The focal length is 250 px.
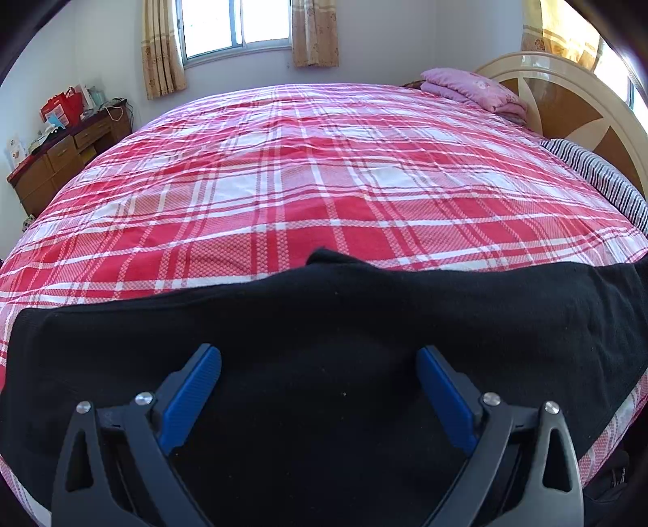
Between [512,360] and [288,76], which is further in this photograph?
[288,76]

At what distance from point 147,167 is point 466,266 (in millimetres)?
442

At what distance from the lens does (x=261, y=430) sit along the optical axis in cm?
8.9

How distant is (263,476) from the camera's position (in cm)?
7.8

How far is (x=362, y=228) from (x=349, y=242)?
0.065ft

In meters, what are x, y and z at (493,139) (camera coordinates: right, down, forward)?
(0.436, -0.339, 0.426)

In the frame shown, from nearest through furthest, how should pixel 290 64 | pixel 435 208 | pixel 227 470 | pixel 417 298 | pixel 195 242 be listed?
pixel 227 470, pixel 417 298, pixel 195 242, pixel 435 208, pixel 290 64

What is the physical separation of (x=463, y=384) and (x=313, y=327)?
70mm

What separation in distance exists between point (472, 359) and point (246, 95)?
1.072 metres

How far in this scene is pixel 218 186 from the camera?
229 millimetres

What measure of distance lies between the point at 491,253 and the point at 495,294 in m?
0.057

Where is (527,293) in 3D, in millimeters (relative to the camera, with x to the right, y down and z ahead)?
(141, 11, 121)

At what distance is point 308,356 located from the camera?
0.106 m

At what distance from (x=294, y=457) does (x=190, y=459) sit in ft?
0.160

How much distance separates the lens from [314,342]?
110mm

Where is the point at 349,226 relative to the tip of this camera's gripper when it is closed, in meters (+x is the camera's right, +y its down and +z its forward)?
(0.025, -0.072, 0.049)

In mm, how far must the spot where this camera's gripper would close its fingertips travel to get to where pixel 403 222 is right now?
119

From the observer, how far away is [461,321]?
11.1cm

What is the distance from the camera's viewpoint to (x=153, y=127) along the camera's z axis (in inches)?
19.96

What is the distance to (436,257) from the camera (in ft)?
0.526

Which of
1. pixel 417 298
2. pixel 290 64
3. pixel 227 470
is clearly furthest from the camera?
pixel 290 64

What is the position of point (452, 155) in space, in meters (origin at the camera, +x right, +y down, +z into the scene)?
(0.206, -0.184, 0.302)

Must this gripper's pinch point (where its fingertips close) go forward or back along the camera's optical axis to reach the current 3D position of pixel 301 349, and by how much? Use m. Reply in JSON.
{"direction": "back", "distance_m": 0.022}

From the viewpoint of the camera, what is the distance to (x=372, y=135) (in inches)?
13.17

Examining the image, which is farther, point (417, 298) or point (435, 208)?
point (435, 208)

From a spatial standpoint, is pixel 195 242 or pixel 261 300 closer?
pixel 261 300

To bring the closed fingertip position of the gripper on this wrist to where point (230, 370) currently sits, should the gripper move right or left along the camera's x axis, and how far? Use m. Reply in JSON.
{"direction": "left", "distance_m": 0.040}
